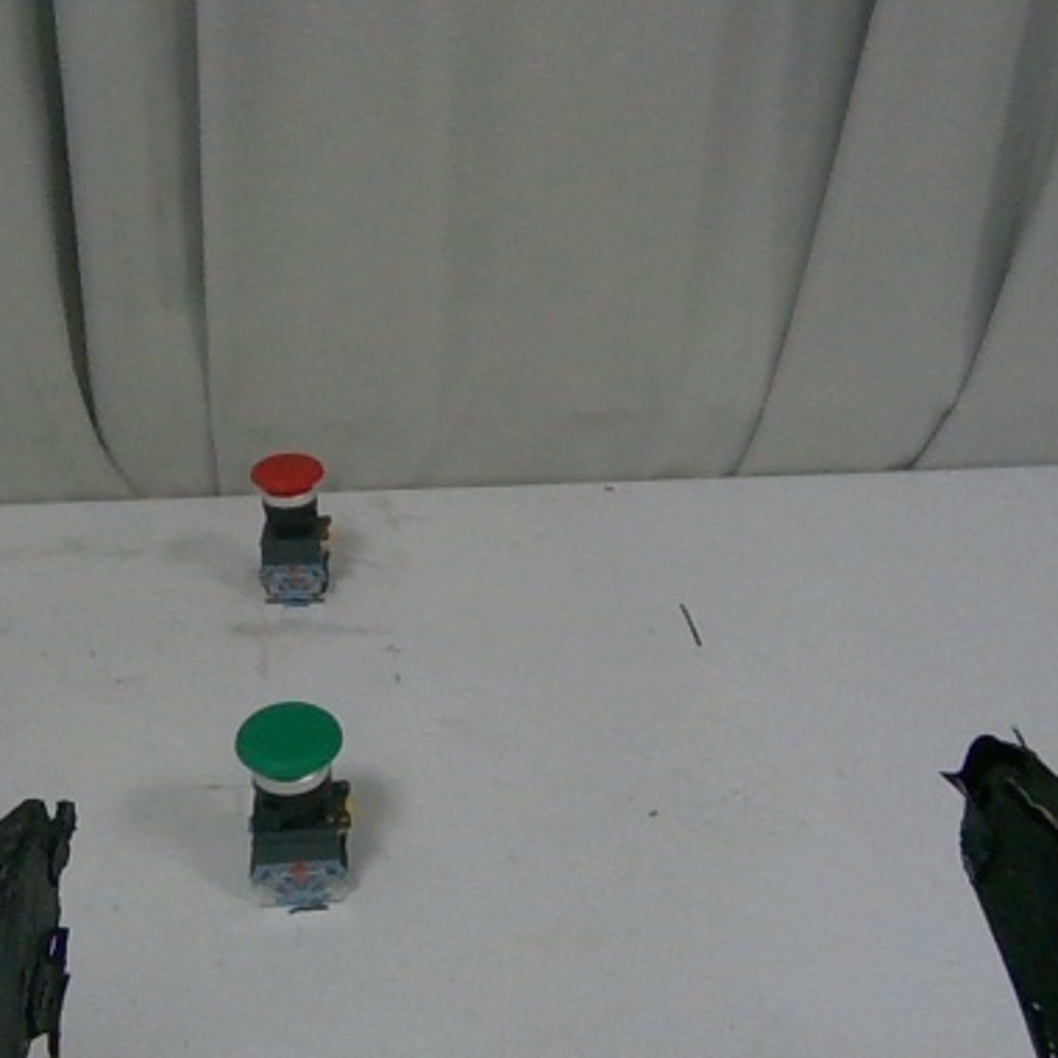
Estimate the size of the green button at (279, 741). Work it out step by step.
Real size ~ 3.7 cm
Endpoints: (238, 741), (341, 741)
Size in pixels = 341 - 238 = 103 px
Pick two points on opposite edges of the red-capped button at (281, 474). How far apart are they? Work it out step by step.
Real size ~ 3.7 cm
Endpoints: (251, 474), (321, 474)
Size in pixels = 321 - 251 = 70 px
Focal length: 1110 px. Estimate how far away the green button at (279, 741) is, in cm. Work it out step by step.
Depth = focal length * real size / size in pixels = 1110 * 3.7 / 103 = 39.9 cm
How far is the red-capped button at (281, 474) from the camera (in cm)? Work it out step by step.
Depth = focal length * real size / size in pixels = 1110 * 3.7 / 70 = 58.7 cm
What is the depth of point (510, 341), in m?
0.651
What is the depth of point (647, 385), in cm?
67.3
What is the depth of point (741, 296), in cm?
63.9
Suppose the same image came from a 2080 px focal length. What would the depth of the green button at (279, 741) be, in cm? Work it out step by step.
Depth = focal length * real size / size in pixels = 2080 * 3.7 / 103 = 74.7 cm
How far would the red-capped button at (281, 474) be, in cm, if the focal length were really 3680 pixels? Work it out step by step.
Depth = focal length * real size / size in pixels = 3680 * 3.7 / 70 = 194.5 cm
